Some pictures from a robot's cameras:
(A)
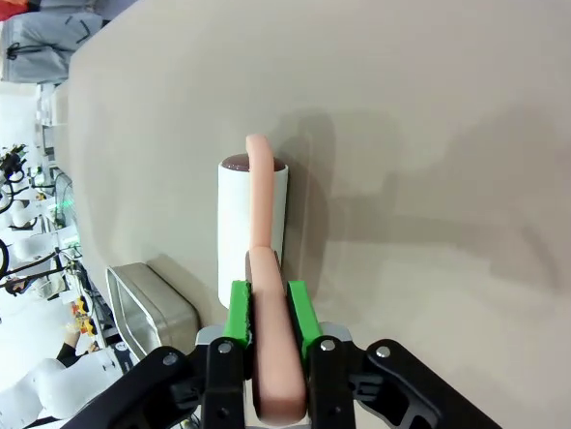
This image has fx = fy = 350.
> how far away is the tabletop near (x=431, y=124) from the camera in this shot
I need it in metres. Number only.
0.161
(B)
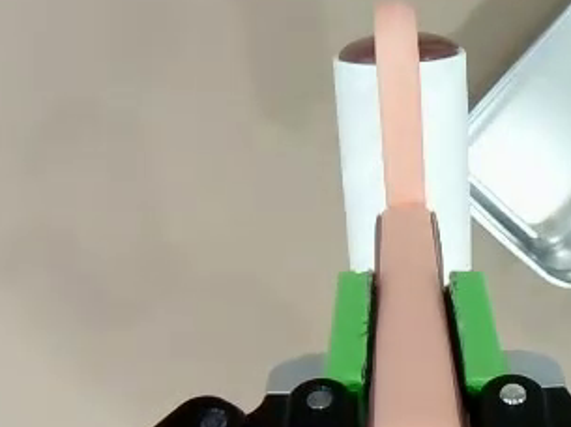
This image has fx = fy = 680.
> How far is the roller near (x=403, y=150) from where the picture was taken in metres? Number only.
0.174
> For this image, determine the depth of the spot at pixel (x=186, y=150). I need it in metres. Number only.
0.410
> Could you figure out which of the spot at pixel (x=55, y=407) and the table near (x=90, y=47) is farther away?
spot at pixel (x=55, y=407)
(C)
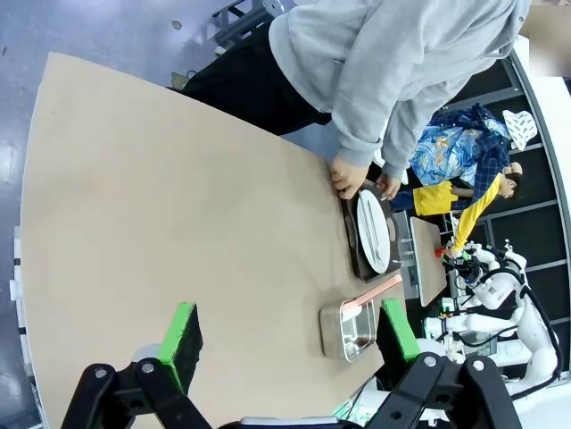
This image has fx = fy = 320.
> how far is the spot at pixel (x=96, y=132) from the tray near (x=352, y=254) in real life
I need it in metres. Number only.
0.664
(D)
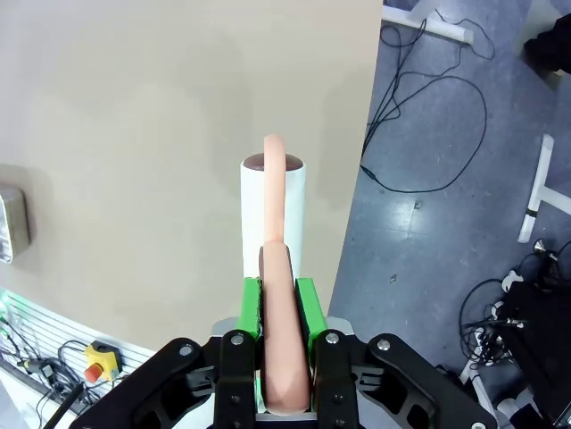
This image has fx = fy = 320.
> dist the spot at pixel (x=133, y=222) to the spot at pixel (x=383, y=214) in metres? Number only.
1.029
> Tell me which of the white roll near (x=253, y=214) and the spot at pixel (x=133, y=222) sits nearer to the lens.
white roll near (x=253, y=214)
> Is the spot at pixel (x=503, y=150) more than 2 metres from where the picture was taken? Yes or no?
No
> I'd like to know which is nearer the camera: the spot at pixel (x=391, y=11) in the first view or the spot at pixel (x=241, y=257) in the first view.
spot at pixel (x=391, y=11) in the first view
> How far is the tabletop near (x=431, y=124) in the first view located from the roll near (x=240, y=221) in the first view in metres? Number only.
0.117
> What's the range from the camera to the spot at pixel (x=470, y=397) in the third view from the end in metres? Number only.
0.114
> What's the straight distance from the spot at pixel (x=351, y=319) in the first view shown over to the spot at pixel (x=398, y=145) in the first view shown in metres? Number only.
0.116
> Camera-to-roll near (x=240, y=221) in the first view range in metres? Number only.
0.200
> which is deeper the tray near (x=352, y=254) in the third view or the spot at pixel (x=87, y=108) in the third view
tray near (x=352, y=254) in the third view
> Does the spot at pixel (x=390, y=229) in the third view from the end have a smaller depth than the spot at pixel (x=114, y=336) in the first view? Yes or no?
Yes
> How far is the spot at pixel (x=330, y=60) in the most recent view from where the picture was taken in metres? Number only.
0.322
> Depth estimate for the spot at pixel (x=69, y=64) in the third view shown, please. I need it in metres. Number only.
0.302
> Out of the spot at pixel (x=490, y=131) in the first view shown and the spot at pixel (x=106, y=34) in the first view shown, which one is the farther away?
spot at pixel (x=106, y=34) in the first view shown
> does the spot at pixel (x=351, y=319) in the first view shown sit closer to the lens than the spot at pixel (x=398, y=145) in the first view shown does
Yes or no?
No
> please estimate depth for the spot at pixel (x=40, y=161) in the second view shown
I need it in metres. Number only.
0.415
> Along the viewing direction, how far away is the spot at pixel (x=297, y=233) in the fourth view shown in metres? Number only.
0.205
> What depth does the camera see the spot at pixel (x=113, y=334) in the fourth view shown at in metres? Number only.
0.475
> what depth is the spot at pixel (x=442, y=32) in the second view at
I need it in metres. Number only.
0.386
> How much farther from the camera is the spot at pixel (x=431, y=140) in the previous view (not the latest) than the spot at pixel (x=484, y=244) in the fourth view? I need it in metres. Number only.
0.600
